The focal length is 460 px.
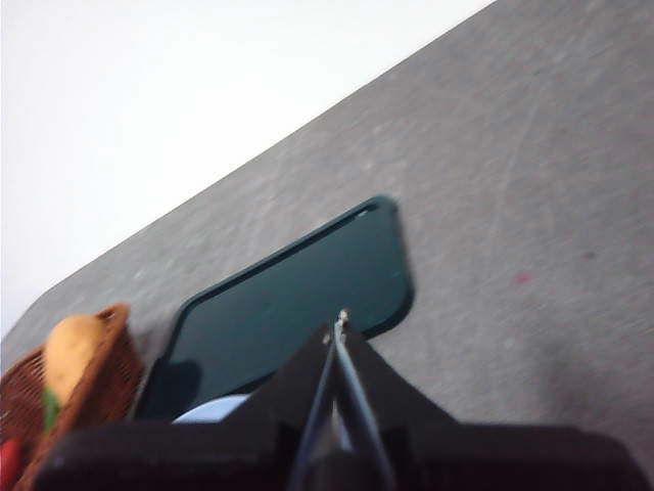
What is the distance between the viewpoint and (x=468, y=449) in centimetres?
5.4

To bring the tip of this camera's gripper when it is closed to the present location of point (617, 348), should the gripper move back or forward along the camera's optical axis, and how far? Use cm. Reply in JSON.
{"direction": "forward", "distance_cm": 8.8}

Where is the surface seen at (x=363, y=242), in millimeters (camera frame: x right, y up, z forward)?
(24, 1, 388)

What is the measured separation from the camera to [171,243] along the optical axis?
71.9 centimetres

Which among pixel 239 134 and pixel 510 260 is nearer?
pixel 510 260

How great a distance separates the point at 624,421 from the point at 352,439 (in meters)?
0.147

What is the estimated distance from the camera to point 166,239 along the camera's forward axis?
0.748m

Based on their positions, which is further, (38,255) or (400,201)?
(38,255)

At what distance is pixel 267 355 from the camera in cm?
34.8

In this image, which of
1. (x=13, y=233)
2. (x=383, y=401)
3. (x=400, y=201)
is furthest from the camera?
(x=13, y=233)

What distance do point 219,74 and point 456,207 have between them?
1.664 ft

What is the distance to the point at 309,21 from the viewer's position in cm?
67.0

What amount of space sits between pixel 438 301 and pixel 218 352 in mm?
201

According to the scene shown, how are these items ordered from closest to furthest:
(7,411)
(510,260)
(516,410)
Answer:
(516,410), (510,260), (7,411)

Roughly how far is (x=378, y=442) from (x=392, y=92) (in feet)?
1.963

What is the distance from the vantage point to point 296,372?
9.7cm

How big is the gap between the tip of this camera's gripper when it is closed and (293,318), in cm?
24.5

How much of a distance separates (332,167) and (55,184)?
1.882 feet

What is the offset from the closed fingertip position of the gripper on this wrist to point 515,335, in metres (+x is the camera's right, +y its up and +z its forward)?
(0.095, -0.019, 0.124)

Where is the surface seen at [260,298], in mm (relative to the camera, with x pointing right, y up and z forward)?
(-68, -49, 419)

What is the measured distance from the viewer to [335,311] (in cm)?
34.2

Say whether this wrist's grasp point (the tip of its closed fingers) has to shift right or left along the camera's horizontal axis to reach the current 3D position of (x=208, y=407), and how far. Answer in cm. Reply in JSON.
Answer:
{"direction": "left", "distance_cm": 9.0}

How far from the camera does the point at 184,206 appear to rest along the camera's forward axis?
32.82 inches

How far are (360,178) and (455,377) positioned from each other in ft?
0.925

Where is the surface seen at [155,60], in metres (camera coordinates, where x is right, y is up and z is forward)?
(-0.274, 0.280, 0.707)

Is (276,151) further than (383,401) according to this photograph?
Yes

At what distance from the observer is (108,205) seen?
2.820 feet
